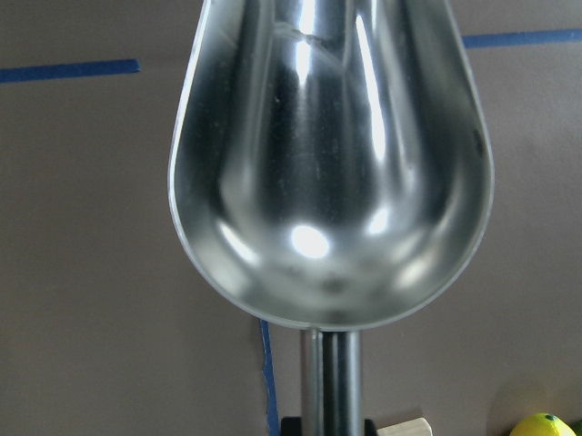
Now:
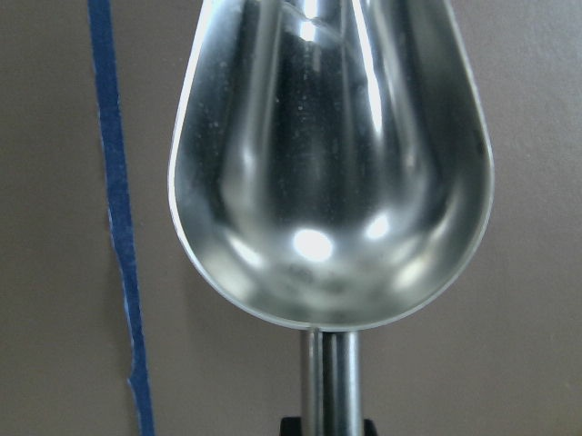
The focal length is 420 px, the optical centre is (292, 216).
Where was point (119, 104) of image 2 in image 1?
hidden
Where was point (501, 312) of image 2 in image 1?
[469, 327]
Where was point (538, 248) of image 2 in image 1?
[491, 289]
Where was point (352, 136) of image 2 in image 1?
moved
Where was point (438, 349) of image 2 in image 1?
[432, 350]
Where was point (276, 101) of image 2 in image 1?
moved
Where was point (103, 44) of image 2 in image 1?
hidden
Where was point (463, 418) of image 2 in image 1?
[447, 389]
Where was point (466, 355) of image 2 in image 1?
[448, 353]
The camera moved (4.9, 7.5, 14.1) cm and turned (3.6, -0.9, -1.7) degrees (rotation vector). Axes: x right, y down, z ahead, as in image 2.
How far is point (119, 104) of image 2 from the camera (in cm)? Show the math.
Match in image 1: hidden, so can't triangulate
Estimated depth: about 19.0 cm
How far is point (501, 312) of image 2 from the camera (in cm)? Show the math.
Match in image 1: (469, 327)
Lens distortion: small
Corrected for the turn = (469, 327) rotated by (-3.6, 0.9, 1.7) degrees = (476, 362)
Shift in y = 362 - 312 = 50 px
Pixels from centre = 362 - 216 = 146 px
Depth = (focal length * move down - pixels from centre * move ahead) / shift = (420 * 7.5 - 146 * 14.1) / 50 = (3150 - 2058.6) / 50 = 1091.4 / 50 = 21.8 cm
